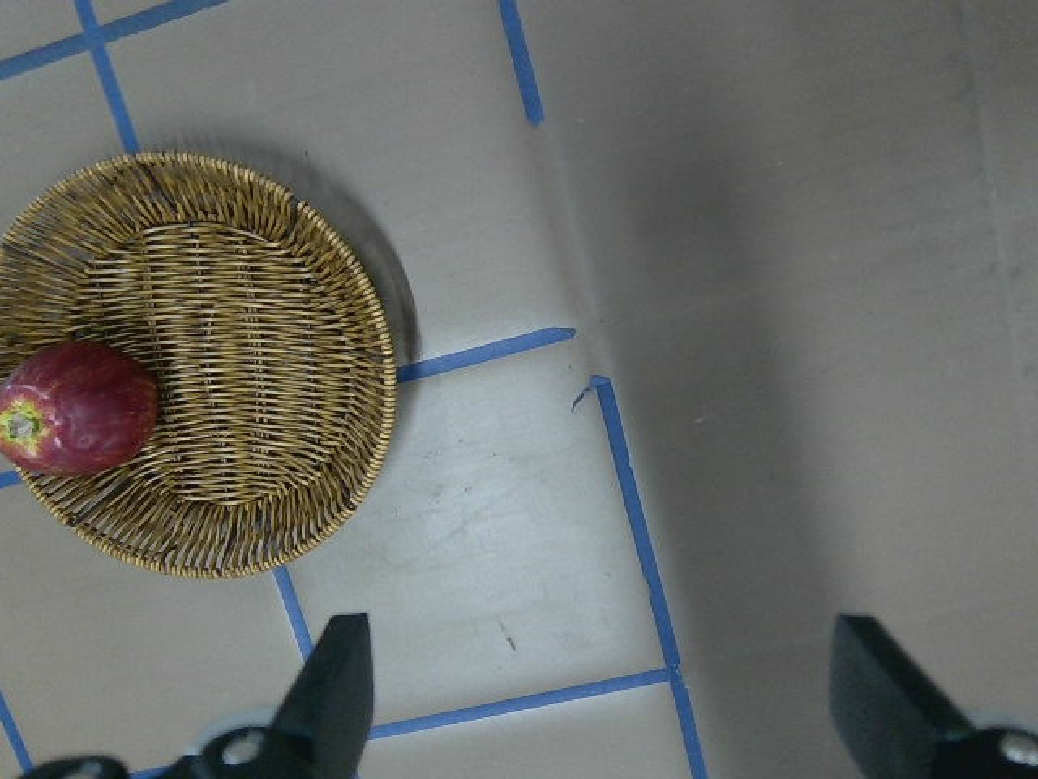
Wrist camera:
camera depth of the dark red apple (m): 0.41
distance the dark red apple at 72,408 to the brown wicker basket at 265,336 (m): 0.11
